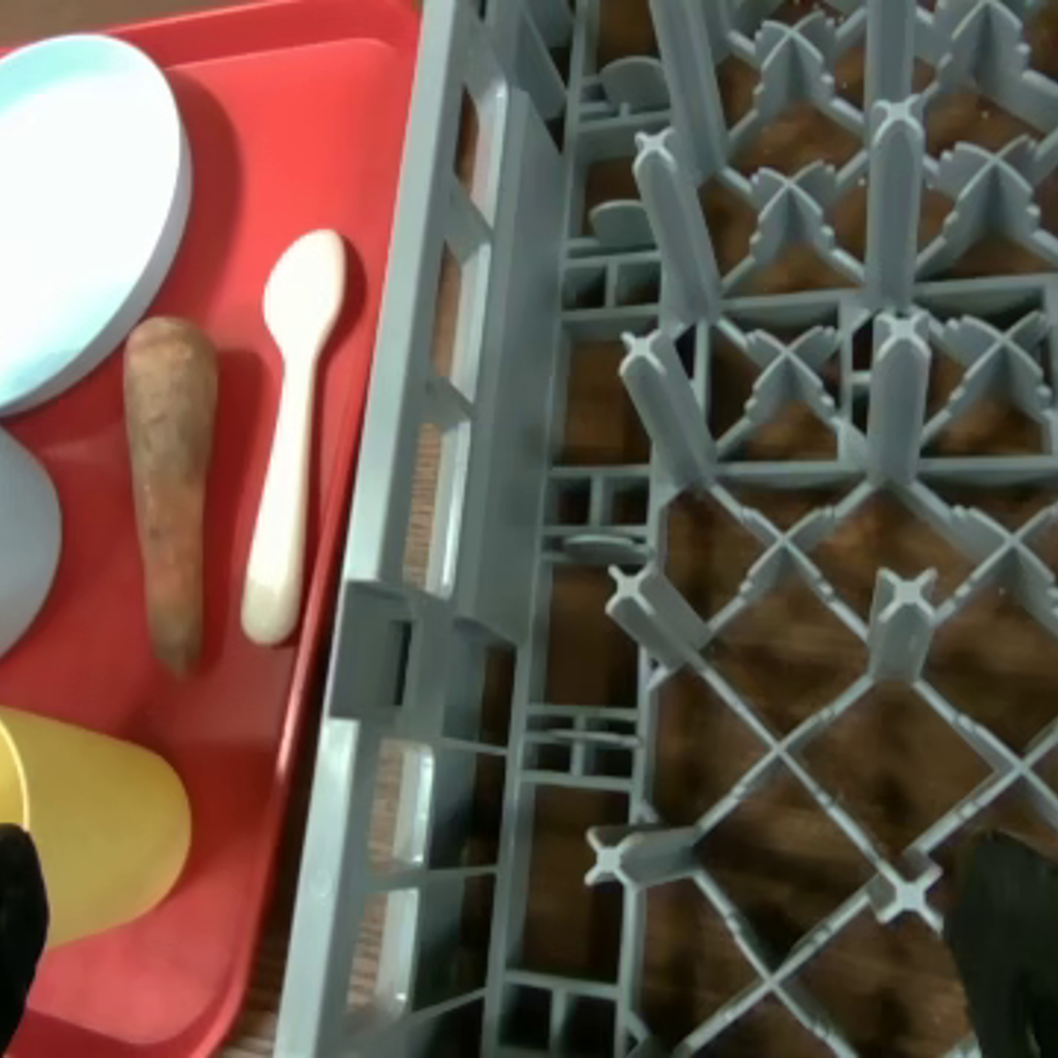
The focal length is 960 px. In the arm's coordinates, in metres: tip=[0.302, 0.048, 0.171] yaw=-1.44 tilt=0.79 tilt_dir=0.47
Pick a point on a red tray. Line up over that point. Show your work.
Red tray: pixel (292, 72)
Where the gripper would land: (671, 852)
Offset right in the picture ~ -0.154 m
Offset up in the picture ~ 0.307 m
Picture right, in the arm's axes = (cos(yaw), sin(yaw)) = (cos(-1.44), sin(-1.44)) = (0.130, -0.991)
Picture up, in the arm's axes = (-sin(yaw), cos(yaw)) = (0.991, 0.130)
Move = offset right * picture right + offset up * picture up = -0.154 * (0.130, -0.991) + 0.307 * (0.991, 0.130) = (0.284, 0.193) m
Goal = tip + move = (0.302, 0.048) + (0.284, 0.193) = (0.586, 0.241) m
Length of the move = sqrt(0.284**2 + 0.193**2) = 0.343 m
Lined up to begin with (within 0.02 m)? 0.343 >= 0.02, so no
